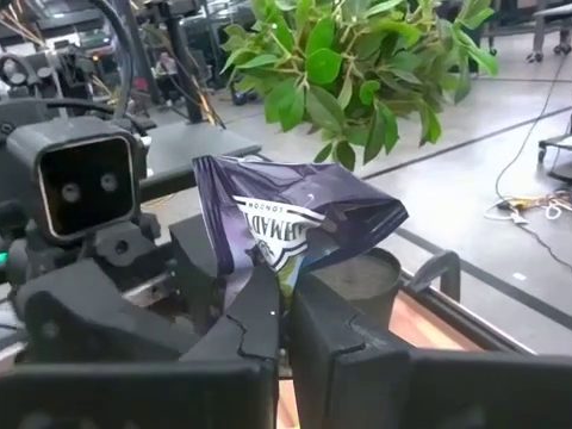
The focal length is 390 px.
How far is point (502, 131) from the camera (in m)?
3.37
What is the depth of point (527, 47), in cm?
533.1
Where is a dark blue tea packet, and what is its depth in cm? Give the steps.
Pixel: (297, 216)
Edge pixels: (207, 232), (403, 206)
Apparent size = sqrt((403 - 207)^2 + (232 - 206)^2) = 198 px
True size: about 5.4 cm
Distance = focal length * true size / apparent size = 390 * 5.4 / 198 = 10.6 cm
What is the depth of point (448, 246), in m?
2.05
